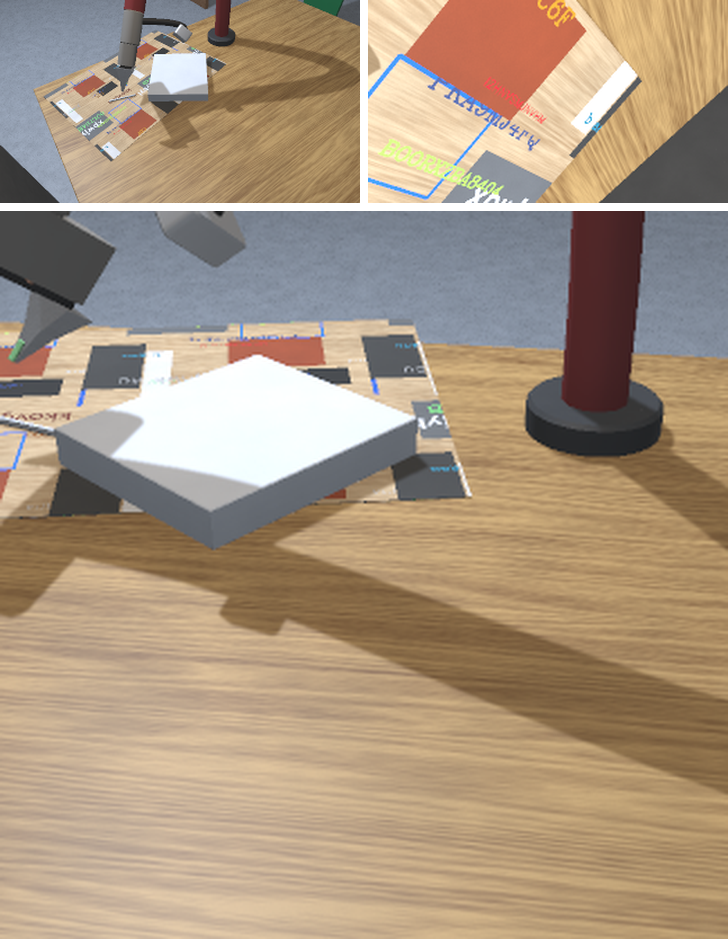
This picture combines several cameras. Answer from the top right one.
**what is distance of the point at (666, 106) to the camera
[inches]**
13.2 in

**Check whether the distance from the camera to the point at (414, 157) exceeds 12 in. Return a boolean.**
false

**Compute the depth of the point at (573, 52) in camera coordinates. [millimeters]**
246 mm

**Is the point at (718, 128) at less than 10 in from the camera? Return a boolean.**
false

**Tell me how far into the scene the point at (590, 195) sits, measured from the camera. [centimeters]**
34.3 cm

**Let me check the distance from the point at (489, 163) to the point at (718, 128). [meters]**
0.351 m

